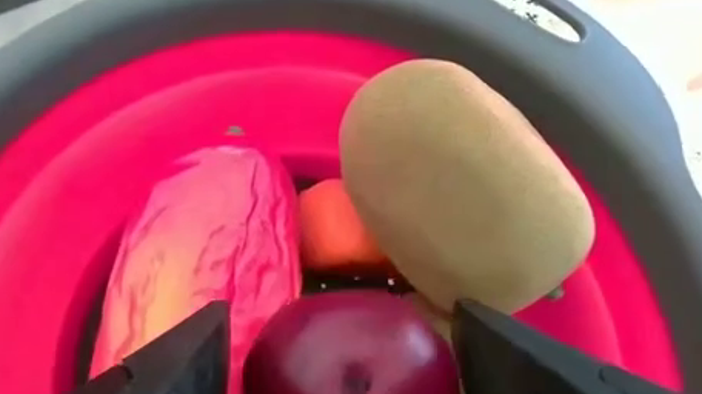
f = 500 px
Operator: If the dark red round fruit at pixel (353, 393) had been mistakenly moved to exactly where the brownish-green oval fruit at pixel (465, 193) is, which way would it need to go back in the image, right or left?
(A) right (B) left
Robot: (B)
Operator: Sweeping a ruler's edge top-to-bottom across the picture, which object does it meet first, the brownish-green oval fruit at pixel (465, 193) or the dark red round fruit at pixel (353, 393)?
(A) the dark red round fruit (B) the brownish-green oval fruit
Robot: (B)
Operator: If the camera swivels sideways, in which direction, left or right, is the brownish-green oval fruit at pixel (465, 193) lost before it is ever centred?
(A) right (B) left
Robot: (B)
